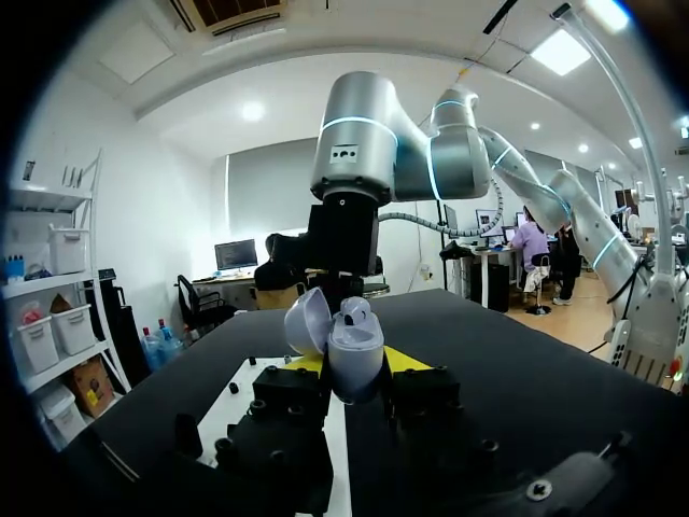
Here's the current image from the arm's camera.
3D distance between the spot at pixel [192, 213] and the spot at pixel [493, 246] (cm): 371
the spot at pixel [493, 246] distance to camera (cm): 229
measured depth of the spot at pixel [523, 397] (cm): 15
Euclidean distance the spot at pixel [417, 279] to the spot at pixel [271, 123] (cm): 275
farther target (the spot at pixel [271, 123], the spot at pixel [497, 357]): spot at pixel [271, 123]
the spot at pixel [417, 279] camera range (cm): 298
